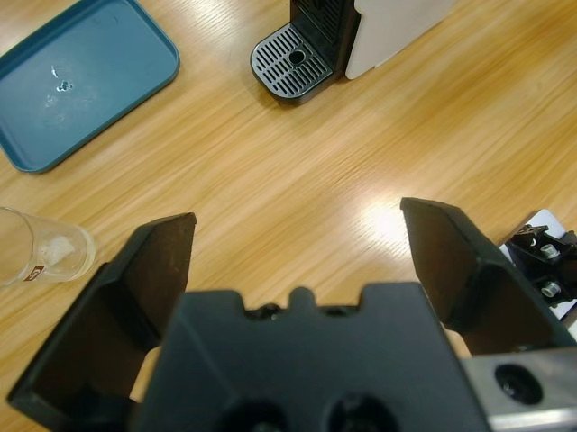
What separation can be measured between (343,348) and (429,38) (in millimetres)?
452

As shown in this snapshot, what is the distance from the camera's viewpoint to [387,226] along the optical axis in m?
0.325

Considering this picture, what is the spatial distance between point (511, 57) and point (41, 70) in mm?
622

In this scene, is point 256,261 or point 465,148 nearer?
point 256,261

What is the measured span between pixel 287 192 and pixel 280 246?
66 millimetres

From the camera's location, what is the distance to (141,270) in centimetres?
8.4

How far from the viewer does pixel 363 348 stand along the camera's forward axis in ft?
0.156

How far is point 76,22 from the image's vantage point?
33.7 centimetres

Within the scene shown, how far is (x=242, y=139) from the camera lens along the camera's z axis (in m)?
0.331

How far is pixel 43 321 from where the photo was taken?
29.9 cm

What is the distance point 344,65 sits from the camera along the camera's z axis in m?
0.317

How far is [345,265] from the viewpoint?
31.8 centimetres

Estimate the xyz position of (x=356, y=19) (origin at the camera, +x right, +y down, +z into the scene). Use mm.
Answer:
(59, -203, 251)

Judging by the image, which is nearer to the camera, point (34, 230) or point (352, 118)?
point (34, 230)

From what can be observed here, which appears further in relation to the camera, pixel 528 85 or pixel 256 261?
pixel 528 85

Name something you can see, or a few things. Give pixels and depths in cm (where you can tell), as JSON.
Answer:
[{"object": "glass", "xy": [41, 256]}, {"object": "tray", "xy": [80, 77], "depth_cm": 32.9}]

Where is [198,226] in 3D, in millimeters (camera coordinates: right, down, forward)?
(-114, -8, 318)

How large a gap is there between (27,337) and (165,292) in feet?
1.122
